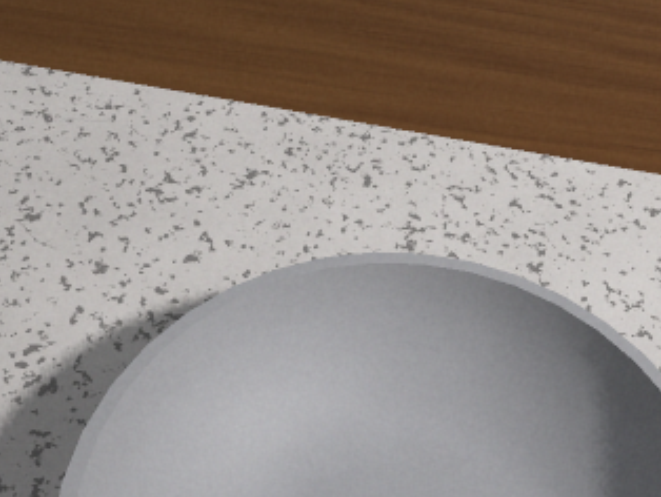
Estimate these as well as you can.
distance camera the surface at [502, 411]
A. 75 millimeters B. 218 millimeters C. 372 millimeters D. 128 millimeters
B.
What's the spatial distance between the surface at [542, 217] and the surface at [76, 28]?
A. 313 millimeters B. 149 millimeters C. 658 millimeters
B.
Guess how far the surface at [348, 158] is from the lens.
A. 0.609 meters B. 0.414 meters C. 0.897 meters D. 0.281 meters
D.
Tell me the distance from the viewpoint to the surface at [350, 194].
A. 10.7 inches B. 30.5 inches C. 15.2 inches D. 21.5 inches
A.
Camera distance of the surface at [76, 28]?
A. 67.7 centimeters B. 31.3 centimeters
B.
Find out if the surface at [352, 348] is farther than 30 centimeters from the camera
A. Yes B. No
B.
